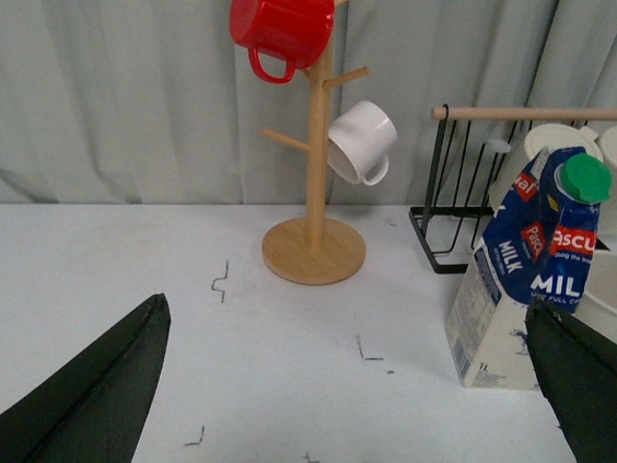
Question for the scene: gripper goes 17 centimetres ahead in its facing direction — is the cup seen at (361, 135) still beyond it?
yes
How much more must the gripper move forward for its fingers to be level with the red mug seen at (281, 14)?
12.2 inches
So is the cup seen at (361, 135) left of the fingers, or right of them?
right
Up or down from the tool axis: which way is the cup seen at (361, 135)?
down
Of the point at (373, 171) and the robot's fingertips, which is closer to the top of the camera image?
the point at (373, 171)
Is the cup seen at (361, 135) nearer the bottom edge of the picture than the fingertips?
no
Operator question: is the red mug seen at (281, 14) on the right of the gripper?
no
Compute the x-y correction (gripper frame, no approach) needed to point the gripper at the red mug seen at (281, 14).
0.9 inches to the left / 1.1 inches up
